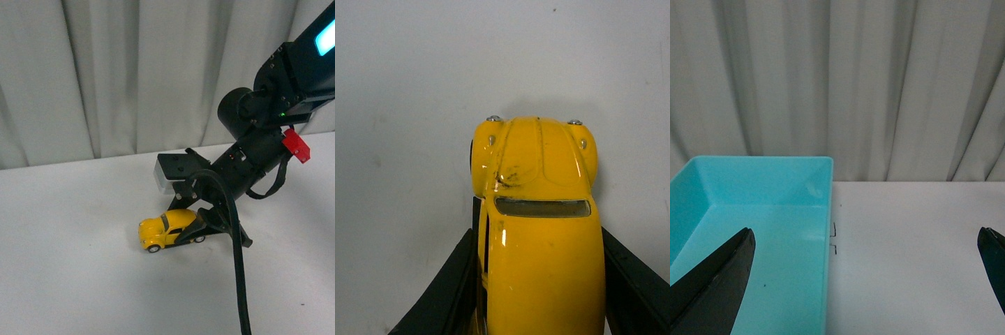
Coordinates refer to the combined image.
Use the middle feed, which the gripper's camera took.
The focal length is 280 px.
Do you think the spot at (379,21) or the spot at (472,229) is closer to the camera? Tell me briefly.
Looks like the spot at (472,229).
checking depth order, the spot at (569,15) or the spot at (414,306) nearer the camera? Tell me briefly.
That's the spot at (414,306).
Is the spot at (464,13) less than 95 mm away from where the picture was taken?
No
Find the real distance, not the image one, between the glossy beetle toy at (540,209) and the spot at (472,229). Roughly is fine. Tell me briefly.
Approximately 29 mm.
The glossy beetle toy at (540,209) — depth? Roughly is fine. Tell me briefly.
Roughly 83 mm.
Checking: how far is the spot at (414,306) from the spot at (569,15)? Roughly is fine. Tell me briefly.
It's about 163 mm.
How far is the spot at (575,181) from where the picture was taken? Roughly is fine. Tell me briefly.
The spot at (575,181) sits about 91 mm away.
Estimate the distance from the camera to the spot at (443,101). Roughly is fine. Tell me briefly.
137 mm from the camera.
